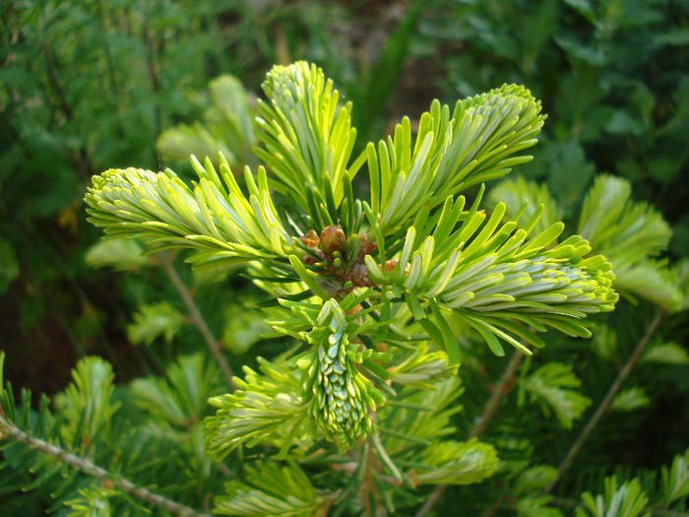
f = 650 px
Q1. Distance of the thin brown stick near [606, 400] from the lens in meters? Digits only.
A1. 0.223

